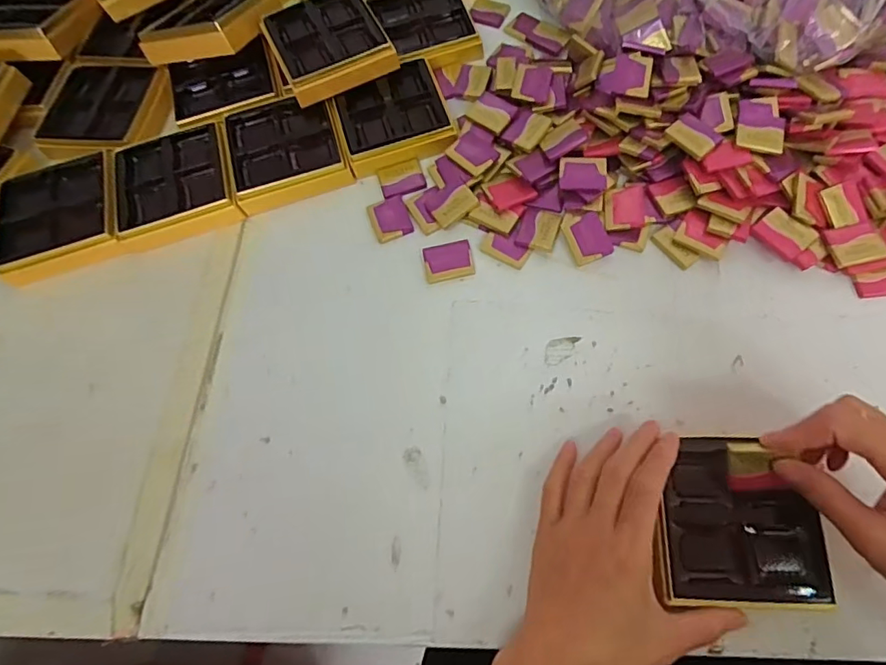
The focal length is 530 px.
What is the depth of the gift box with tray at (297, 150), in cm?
47.7
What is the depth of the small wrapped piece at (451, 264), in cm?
43.5
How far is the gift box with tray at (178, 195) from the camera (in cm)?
46.3
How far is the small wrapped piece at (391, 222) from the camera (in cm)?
45.4
